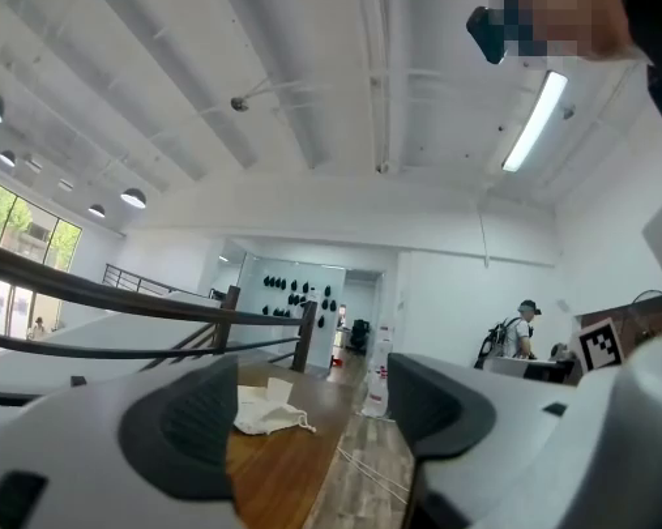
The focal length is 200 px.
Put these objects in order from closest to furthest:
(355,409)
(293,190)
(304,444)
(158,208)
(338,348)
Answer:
(304,444) → (355,409) → (293,190) → (158,208) → (338,348)

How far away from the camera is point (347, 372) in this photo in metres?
4.001

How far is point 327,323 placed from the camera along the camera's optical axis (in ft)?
14.293

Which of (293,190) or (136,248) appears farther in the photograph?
(136,248)

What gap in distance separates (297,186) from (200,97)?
214.3 cm

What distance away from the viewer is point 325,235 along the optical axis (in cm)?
278.9

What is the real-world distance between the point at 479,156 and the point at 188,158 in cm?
537.0

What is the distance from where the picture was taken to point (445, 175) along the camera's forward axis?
2.722m

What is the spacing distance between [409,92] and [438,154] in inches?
42.79

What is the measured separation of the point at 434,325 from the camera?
7.247 feet

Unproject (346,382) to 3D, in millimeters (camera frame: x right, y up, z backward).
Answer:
(314, -2178, -3343)

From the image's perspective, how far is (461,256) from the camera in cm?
237.9

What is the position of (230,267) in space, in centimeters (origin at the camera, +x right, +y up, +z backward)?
(-258.2, -7.3, -468.3)

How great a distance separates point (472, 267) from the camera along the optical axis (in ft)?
7.596

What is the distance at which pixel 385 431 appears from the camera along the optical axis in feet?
5.588

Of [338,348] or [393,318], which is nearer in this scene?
[393,318]

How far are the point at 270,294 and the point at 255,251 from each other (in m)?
1.224

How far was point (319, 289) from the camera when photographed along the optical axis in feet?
15.136

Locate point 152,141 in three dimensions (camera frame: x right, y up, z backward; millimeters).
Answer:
(-3436, 2410, -2559)

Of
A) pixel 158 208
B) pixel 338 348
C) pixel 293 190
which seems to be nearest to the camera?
pixel 293 190

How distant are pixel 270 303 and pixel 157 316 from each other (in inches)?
168.83

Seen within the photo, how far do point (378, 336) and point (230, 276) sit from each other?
378.9 cm
